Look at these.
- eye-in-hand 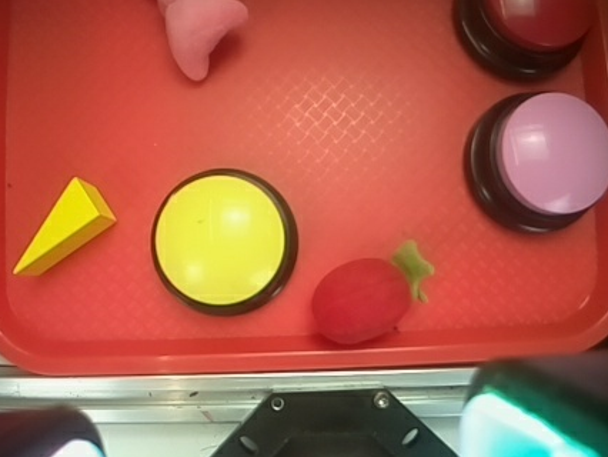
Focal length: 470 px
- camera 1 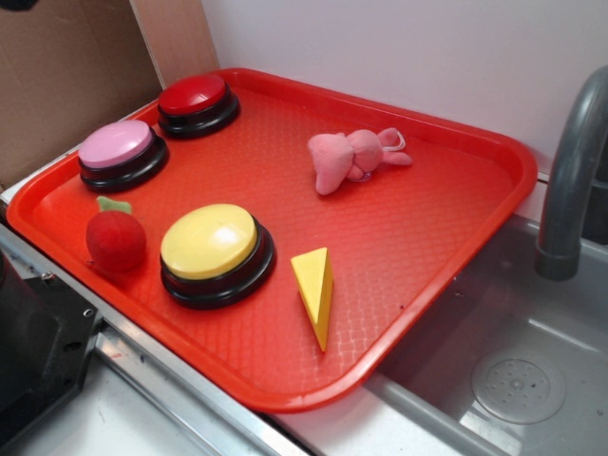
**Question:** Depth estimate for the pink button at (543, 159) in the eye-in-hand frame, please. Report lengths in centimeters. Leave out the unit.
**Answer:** 27.2

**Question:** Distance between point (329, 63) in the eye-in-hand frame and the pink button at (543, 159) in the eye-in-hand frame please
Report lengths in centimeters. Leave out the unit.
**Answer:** 14.1

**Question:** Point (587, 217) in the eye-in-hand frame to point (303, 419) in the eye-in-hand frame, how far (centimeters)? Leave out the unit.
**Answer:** 22.0

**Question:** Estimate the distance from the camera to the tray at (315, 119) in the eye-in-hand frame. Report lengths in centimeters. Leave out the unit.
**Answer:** 30.2

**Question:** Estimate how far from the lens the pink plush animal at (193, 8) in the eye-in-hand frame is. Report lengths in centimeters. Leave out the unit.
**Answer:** 27.7

